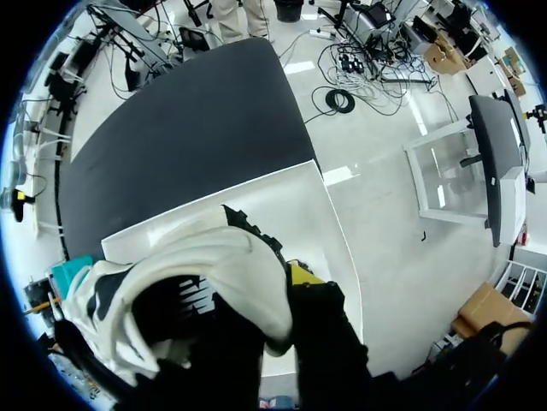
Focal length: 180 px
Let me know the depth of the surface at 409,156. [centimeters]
Roughly 102.4 cm.
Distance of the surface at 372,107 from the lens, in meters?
Around 1.055 m.
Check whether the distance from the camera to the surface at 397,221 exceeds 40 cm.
yep
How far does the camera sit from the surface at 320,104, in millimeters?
Its depth is about 1070 mm.
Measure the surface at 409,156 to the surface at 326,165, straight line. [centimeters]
My estimate is 66.0 cm.
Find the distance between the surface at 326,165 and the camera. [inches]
42.6 in from the camera.
